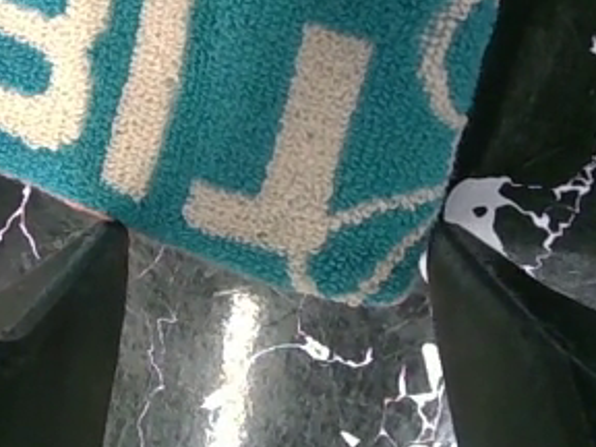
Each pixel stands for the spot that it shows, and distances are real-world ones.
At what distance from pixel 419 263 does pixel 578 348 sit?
5.1 centimetres

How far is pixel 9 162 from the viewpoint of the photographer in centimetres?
14.4

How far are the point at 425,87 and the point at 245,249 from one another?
4.1 centimetres

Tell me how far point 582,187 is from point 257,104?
0.202 feet

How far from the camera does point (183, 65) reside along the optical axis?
0.405 ft

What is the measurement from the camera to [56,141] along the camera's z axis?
0.454 ft

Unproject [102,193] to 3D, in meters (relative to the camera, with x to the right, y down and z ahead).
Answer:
(-0.034, -0.005, 0.140)

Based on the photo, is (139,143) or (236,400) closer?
(139,143)

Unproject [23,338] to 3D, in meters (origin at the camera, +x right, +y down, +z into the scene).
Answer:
(-0.031, 0.013, 0.093)

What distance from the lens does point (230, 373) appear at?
19.7 centimetres

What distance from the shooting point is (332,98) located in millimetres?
119

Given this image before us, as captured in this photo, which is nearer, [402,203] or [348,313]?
[402,203]

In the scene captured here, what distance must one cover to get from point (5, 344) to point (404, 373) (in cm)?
10.5

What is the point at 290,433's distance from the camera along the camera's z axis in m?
0.200

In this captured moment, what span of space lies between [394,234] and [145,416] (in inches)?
4.35

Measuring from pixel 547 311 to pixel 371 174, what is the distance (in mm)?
36

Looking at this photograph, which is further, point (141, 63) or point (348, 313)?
point (348, 313)

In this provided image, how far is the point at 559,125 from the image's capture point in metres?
0.140

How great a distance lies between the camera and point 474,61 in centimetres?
11.7

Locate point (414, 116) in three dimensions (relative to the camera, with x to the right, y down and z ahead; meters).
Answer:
(0.017, -0.016, 0.120)

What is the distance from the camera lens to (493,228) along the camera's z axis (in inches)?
6.07

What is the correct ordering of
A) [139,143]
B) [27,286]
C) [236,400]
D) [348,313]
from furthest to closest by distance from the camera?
[236,400]
[348,313]
[139,143]
[27,286]

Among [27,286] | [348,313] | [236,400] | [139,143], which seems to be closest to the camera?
[27,286]
